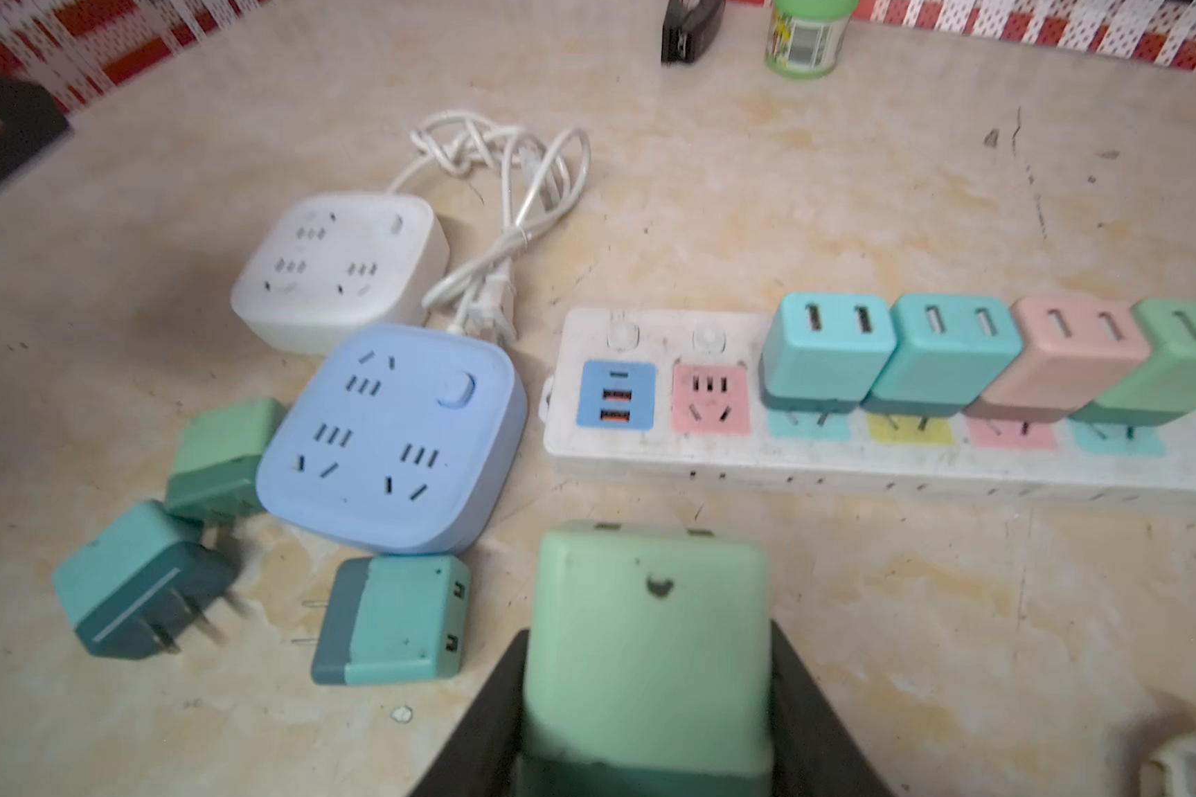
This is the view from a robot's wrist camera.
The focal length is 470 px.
- In the image, should the long white power strip move up or down to reach the blue socket block @ (828,347)?
- up
- left or right: which way does the free pink outlet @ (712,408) go to reach the long white power strip?
- right
- Left or right: which way does the blue socket block @ (828,347) travel to reach the teal adapter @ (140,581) in this shot?
- left
- Which way in the image, up or down, should the robot move the teal adapter to put it at the free pink outlet?
- up
- is the free pink outlet too wide for a gripper opening of 70 mm?
- no
